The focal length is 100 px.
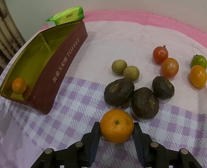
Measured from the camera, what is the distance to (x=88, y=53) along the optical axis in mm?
218

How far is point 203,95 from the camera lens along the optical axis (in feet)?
0.372

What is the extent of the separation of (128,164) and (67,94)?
0.139m

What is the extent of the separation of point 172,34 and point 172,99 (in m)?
0.213

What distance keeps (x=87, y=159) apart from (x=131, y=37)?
9.85 inches

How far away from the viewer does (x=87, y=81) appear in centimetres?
17.1

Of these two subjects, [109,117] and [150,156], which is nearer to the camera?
[150,156]

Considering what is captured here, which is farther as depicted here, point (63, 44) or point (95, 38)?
point (95, 38)

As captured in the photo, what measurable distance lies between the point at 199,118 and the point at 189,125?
0.026m

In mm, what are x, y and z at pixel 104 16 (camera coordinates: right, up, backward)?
(-7, 265, -347)

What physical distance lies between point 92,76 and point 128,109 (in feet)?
0.269

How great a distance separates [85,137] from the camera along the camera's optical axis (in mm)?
85

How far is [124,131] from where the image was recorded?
0.310 ft

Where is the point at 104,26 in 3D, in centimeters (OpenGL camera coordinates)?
(-0.3, 18.0, -28.8)

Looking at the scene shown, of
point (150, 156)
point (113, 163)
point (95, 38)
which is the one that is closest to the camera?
point (150, 156)

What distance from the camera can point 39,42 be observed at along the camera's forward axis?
0.287 metres

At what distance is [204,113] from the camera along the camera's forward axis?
0.096 meters

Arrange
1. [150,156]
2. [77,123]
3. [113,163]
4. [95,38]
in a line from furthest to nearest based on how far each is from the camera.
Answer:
[95,38] > [77,123] > [113,163] > [150,156]

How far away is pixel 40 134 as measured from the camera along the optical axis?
13.3cm

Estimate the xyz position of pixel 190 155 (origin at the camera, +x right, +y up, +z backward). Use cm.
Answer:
(6.4, -5.2, -4.2)

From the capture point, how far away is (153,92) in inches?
4.67

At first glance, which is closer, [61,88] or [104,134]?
[104,134]

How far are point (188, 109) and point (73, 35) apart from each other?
9.94 inches
